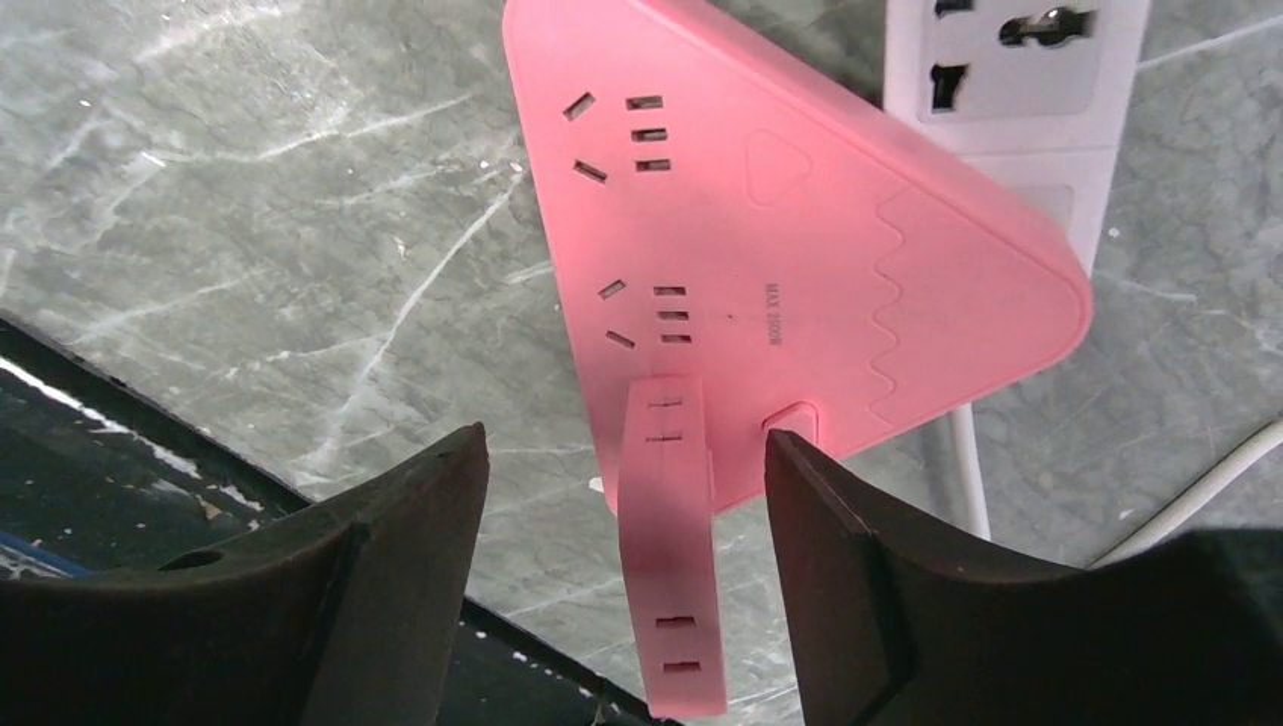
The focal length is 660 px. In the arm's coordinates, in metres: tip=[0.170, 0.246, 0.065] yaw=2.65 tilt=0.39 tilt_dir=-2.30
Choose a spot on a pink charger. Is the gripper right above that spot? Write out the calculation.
Pink charger: pixel (817, 286)
Where the gripper would land: (628, 442)
Gap right in the picture ~ 0.042 m
Gap up in the picture ~ 0.034 m
Picture right, in the arm's axes = (cos(yaw), sin(yaw)) = (cos(2.65), sin(2.65)) = (-0.882, 0.472)
Picture up, in the arm's axes = (-sin(yaw), cos(yaw)) = (-0.472, -0.882)
Move = gap right * picture right + gap up * picture up = 0.042 * (-0.882, 0.472) + 0.034 * (-0.472, -0.882) = (-0.053, -0.010) m
Goal = tip + move = (0.170, 0.246) + (-0.053, -0.010) = (0.117, 0.236) m
Length of the move = sqrt((-0.053)**2 + (-0.010)**2) = 0.054 m
Lined up (within 0.02 m)? 0.054 >= 0.02, so no
